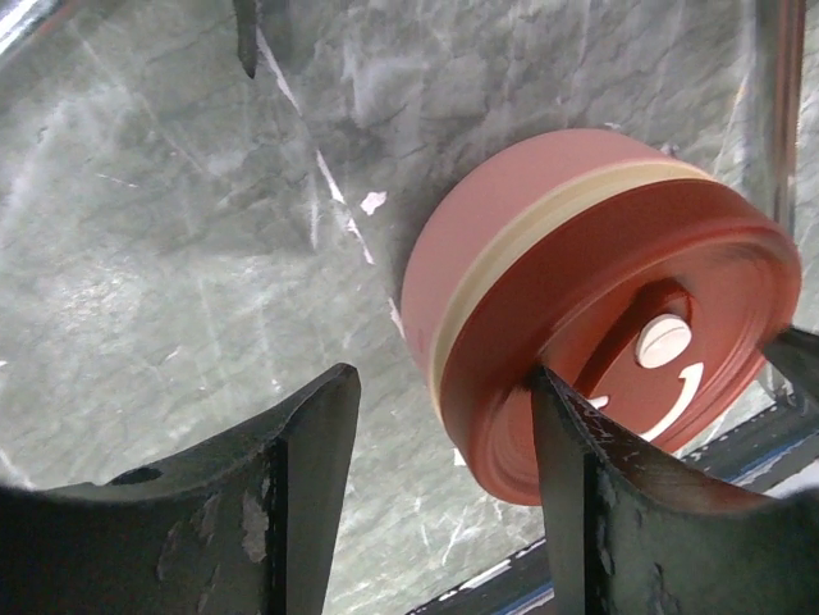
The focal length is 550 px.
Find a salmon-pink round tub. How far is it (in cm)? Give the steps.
Location: (488, 218)
Opposite edges: (424, 375), (769, 218)
Apparent span = sqrt((769 - 424)^2 + (375 - 218)^2) = 379 px
True span ≈ 10.1 cm
Distance = focal length * true span / apparent span = 550 * 10.1 / 379 = 14.7 cm
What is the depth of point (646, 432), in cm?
17.8
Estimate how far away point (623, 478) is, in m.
0.075
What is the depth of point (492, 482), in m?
0.160
